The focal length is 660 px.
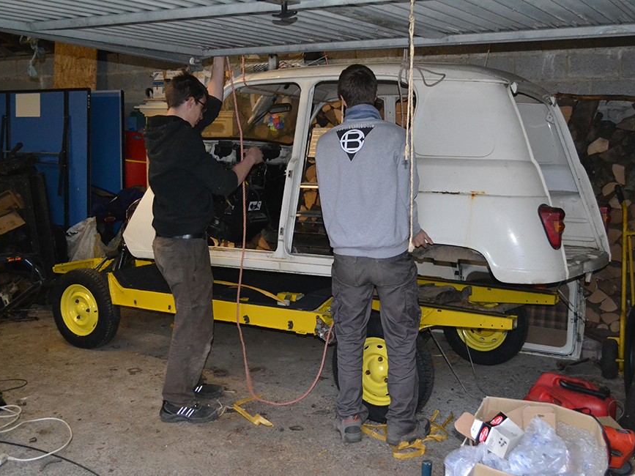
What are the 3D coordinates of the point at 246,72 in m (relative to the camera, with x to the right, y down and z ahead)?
(-0.62, -1.45, 5.74)

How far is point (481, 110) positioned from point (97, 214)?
19.9 ft

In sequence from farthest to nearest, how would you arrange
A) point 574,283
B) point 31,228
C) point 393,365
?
point 31,228 → point 574,283 → point 393,365

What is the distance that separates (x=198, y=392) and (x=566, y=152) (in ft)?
10.9

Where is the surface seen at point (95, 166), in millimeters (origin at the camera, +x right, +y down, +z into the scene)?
(-3176, -1022, 9391)

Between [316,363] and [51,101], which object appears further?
[51,101]

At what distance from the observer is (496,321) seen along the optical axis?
4.36 meters

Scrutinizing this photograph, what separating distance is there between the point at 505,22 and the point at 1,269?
6.67 m

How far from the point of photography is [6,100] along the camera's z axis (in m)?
9.45

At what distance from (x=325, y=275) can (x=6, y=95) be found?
6944mm

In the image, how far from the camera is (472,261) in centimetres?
502

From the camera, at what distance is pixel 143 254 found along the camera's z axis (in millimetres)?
5644

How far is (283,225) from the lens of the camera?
4.92 metres

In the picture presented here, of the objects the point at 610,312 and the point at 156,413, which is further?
the point at 610,312

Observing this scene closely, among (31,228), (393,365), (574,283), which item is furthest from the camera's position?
(31,228)

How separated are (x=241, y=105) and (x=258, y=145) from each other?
40cm

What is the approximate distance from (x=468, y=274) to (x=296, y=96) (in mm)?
2167

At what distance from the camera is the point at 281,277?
6.03 meters

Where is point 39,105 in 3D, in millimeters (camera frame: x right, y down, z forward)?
(-3856, -1847, 9121)

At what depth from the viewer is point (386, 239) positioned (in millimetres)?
3865

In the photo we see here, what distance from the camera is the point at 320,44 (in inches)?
169

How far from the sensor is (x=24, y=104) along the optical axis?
9279 millimetres

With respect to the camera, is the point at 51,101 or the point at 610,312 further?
the point at 51,101
